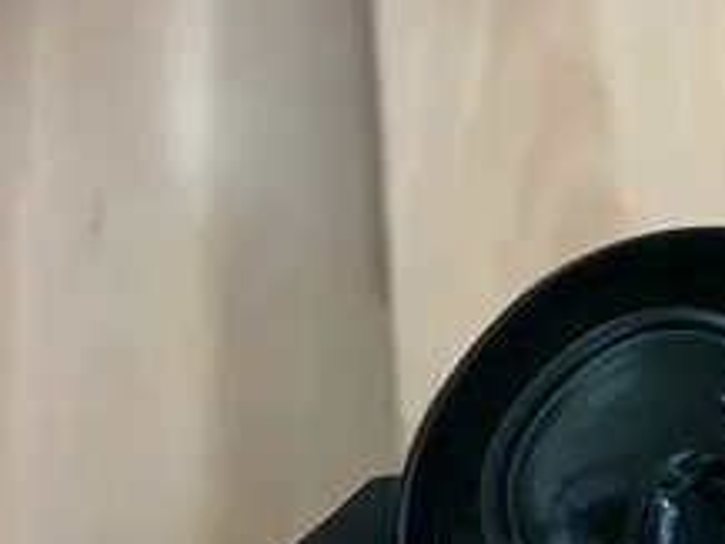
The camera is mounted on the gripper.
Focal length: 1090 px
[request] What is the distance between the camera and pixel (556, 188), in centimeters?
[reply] Pixel (556, 188) sits about 33.4 centimeters away.
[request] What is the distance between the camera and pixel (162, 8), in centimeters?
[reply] Pixel (162, 8) sits about 42.5 centimeters away.
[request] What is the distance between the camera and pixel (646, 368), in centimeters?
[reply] Pixel (646, 368) sits about 8.9 centimeters away.
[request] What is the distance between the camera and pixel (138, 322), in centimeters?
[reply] Pixel (138, 322) sits about 37.2 centimeters away.
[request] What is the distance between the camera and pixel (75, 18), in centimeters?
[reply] Pixel (75, 18) sits about 42.4 centimeters away.
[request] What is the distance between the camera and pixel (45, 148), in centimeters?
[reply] Pixel (45, 148) sits about 40.2 centimeters away.
